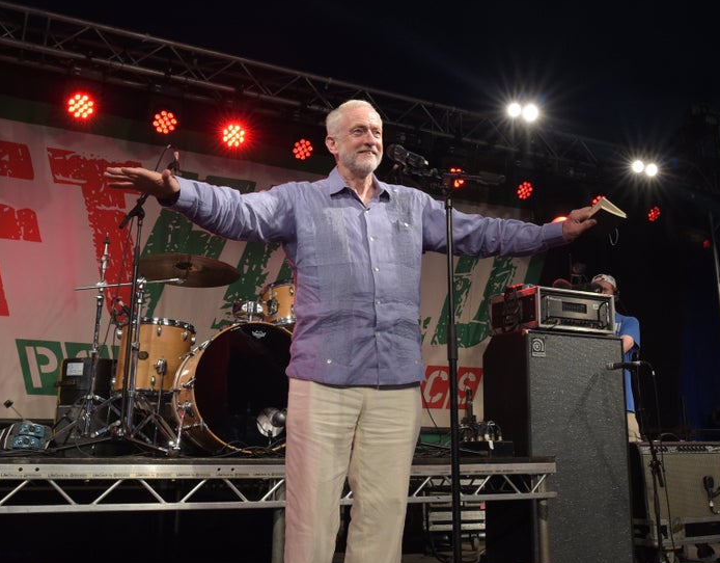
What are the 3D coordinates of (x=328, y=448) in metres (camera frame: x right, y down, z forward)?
(-0.09, 0.49, 1.95)

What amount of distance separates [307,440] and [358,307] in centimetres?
43

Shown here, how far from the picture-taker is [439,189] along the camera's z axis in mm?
2598

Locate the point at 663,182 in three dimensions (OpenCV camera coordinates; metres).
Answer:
(3.76, -1.23, 8.28)

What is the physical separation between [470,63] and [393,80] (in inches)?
34.2

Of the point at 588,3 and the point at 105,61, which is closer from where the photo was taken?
the point at 105,61

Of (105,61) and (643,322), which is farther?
(643,322)

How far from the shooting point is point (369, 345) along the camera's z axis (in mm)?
2015

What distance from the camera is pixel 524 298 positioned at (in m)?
4.39

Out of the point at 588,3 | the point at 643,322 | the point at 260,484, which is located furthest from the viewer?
the point at 643,322

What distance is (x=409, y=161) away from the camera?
250 centimetres

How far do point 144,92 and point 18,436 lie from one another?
3.65 meters

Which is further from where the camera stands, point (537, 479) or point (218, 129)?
point (218, 129)

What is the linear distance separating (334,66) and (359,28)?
45cm

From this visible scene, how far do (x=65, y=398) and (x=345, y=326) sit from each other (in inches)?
153

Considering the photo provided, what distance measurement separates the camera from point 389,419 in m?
2.00

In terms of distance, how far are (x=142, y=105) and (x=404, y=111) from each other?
266 centimetres

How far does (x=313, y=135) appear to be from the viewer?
6919 mm

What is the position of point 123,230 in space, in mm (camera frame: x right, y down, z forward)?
(-2258, -491, 6345)

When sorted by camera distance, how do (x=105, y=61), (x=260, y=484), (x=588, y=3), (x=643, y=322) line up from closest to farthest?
(x=260, y=484) < (x=105, y=61) < (x=588, y=3) < (x=643, y=322)

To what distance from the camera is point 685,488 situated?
480 cm

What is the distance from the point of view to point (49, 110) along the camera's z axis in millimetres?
6123

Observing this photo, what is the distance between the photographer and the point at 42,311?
5867 mm
